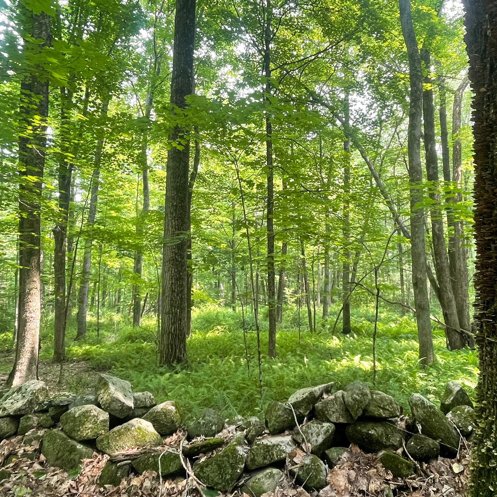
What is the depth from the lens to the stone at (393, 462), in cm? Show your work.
Opposite edges: (378, 455), (413, 474)
Real size across the view ≈ 37.4 cm
Size in pixels = √((413 - 378)² + (474 - 455)²) = 40 px
Focal length ≈ 310 px
Distance from the camera = focal length · real size / size in pixels = 310 · 37.4 / 40 = 289.9 cm
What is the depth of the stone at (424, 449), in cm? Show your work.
Opposite edges: (405, 447), (440, 447)
Real size across the view ≈ 33.1 cm
Size in pixels = 440 - 405 = 35 px
Distance from the camera = focal length · real size / size in pixels = 310 · 33.1 / 35 = 293.2 cm
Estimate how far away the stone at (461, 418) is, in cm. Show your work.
Opposite edges: (463, 404), (463, 436)
Real size across the view ≈ 32.0 cm
Size in pixels = 436 - 404 = 32 px
Distance from the camera = focal length · real size / size in pixels = 310 · 32.0 / 32 = 310.0 cm
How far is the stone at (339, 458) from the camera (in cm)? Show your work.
Opposite edges: (325, 460), (349, 450)
Real size across the view ≈ 25.9 cm
Size in pixels = √((349 - 325)² + (460 - 450)²) = 26 px
Distance from the camera = focal length · real size / size in pixels = 310 · 25.9 / 26 = 308.8 cm
